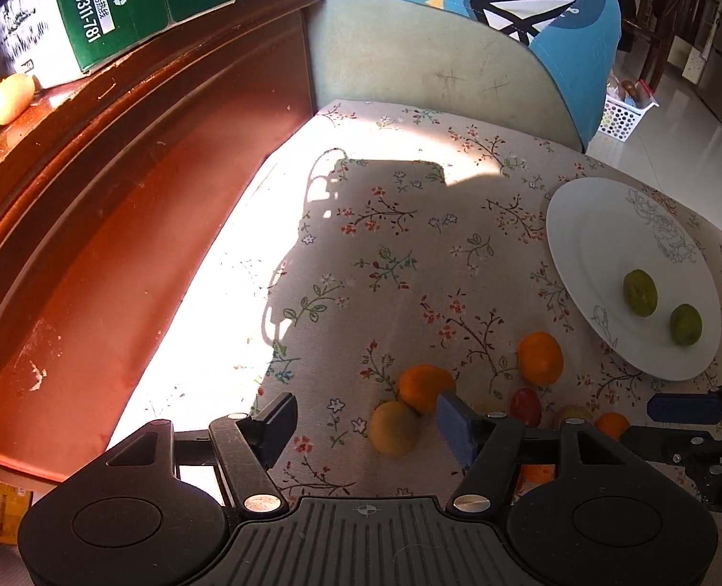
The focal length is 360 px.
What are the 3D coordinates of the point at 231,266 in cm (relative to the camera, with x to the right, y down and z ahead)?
(-9.7, -2.1, 25.7)

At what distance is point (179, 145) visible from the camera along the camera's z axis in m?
0.204

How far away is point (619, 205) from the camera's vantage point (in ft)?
0.896

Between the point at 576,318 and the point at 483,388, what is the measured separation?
0.094m

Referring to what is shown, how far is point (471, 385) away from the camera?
205 mm

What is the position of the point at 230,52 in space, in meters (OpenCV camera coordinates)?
(-0.097, -0.180, 0.208)

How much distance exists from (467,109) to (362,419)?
1.079 feet

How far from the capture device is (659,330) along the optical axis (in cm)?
21.0

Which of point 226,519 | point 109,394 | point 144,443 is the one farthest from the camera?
point 109,394

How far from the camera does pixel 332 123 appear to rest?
1.142 ft

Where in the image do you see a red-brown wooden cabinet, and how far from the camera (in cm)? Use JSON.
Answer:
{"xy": [127, 232], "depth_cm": 18.5}

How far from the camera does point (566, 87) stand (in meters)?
0.267

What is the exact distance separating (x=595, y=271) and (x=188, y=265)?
1.048 feet

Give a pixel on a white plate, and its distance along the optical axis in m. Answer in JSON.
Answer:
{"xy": [592, 241], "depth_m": 0.254}

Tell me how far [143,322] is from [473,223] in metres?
0.258

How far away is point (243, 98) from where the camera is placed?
0.827 feet

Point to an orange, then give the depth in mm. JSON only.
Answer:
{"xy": [424, 386], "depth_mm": 181}

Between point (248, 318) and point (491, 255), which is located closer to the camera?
point (248, 318)

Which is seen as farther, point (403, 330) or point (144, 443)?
point (403, 330)

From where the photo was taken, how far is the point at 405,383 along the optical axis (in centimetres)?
18.6
